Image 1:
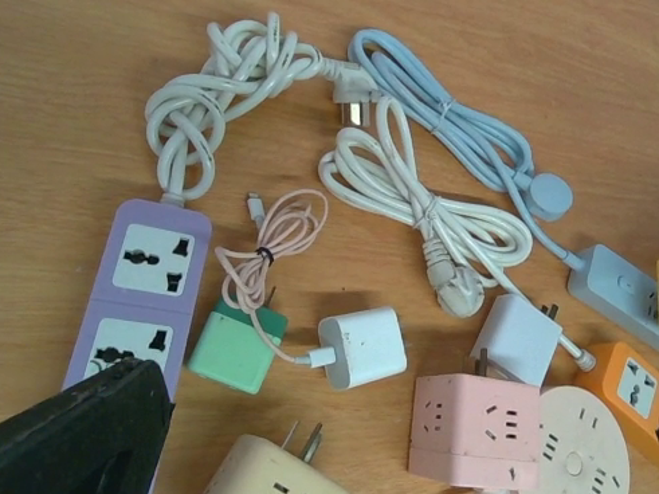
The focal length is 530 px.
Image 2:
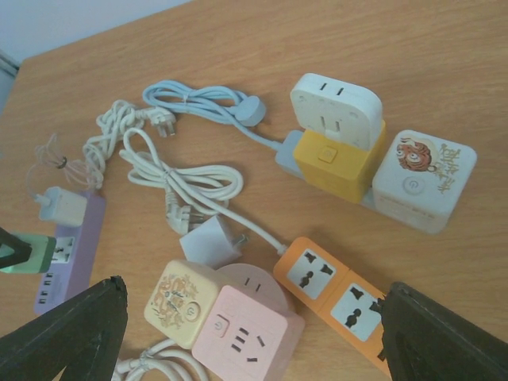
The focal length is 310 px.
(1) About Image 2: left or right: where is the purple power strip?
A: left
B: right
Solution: A: left
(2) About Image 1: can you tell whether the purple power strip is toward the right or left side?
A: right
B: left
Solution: B: left
